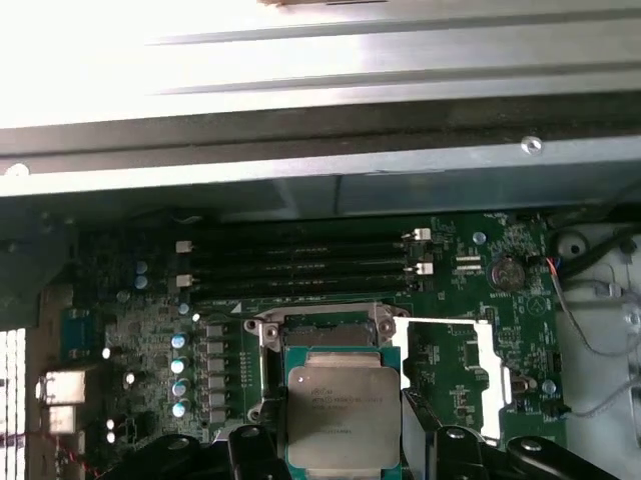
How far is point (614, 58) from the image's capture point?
0.912 feet

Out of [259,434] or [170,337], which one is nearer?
[259,434]

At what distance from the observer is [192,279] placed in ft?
0.81

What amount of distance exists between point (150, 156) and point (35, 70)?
0.875 feet

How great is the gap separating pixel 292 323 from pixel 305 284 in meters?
0.03

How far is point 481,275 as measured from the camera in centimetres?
24.9

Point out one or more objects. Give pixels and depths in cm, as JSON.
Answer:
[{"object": "cover", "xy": [490, 358], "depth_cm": 19.7}, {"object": "cpu", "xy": [344, 409], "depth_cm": 14.5}]

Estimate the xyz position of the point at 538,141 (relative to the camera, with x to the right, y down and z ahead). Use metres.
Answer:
(0.057, -0.027, 0.103)

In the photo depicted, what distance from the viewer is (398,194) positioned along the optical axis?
0.20 m

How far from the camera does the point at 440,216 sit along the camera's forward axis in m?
0.25

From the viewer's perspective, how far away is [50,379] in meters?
0.22

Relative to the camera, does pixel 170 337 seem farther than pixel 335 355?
Yes

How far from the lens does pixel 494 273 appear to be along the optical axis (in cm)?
24.4

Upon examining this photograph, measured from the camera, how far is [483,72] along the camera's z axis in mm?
280

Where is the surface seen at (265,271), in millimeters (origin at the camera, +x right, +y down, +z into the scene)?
(-35, 17, 250)

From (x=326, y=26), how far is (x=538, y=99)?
22.5 cm

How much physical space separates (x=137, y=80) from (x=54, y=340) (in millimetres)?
186

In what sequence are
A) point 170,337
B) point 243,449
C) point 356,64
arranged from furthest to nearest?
point 356,64 → point 170,337 → point 243,449
